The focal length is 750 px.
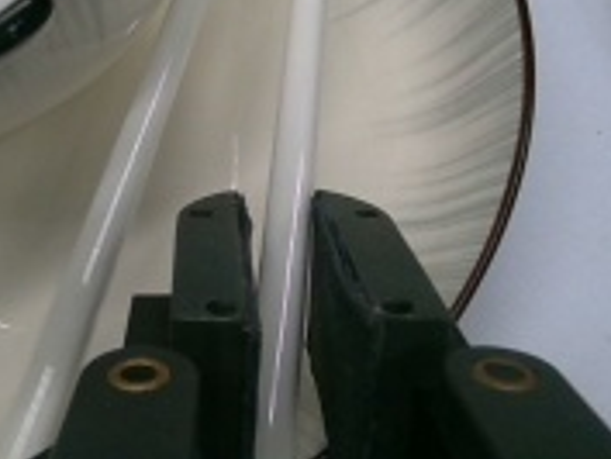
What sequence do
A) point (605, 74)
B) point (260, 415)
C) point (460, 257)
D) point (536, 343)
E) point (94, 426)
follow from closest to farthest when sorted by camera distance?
point (94, 426) → point (260, 415) → point (460, 257) → point (536, 343) → point (605, 74)

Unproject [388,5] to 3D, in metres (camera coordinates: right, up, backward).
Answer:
(0.016, 0.044, -0.149)

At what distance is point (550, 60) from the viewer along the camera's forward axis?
159 mm

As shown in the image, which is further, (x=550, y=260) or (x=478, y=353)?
(x=550, y=260)

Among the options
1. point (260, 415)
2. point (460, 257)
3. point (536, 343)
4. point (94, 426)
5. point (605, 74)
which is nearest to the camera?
point (94, 426)

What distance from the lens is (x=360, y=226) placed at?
0.09 meters

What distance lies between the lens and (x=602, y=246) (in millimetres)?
142

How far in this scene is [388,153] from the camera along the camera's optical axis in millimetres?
138

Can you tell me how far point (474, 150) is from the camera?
12.3 centimetres

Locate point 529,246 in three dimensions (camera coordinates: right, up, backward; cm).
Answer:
(4.0, -0.3, -14.2)

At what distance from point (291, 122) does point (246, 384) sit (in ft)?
0.15

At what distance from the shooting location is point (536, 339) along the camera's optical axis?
0.14m

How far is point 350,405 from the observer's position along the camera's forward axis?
81 millimetres

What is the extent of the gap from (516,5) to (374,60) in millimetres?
30

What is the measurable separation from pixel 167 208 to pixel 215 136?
0.02m

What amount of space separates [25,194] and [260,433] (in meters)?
0.08

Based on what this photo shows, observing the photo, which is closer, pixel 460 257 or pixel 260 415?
pixel 260 415

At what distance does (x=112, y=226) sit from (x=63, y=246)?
0.03 meters

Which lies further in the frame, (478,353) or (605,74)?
(605,74)

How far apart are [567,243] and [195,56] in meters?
0.08

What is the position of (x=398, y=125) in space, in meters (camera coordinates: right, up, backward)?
(0.016, 0.019, -0.140)

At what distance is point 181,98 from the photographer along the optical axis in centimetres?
14.8

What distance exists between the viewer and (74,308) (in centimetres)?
10.5
